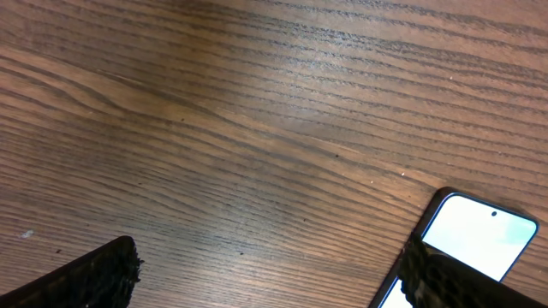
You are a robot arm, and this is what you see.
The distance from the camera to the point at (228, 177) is 15.5 centimetres.
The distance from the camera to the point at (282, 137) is 15.1 centimetres.
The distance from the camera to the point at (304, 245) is 17.5 centimetres.
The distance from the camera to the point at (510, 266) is 18.7 centimetres.
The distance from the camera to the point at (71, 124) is 13.8 centimetres.
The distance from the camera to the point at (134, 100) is 13.7 centimetres.
